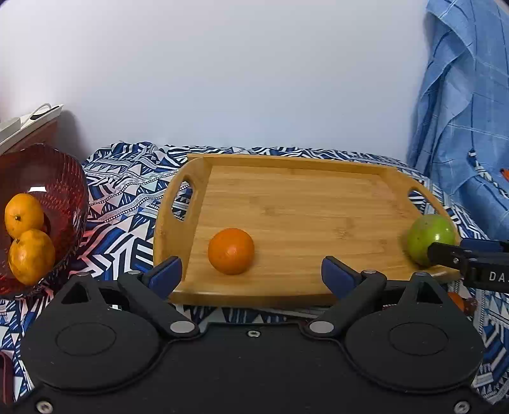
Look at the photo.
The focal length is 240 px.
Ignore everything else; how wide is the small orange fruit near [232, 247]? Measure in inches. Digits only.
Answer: 1.5
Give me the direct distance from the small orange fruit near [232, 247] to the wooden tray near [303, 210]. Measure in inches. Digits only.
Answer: 5.1
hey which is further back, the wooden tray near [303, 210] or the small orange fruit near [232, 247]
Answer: wooden tray
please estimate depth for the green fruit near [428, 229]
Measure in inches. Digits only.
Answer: 7.6
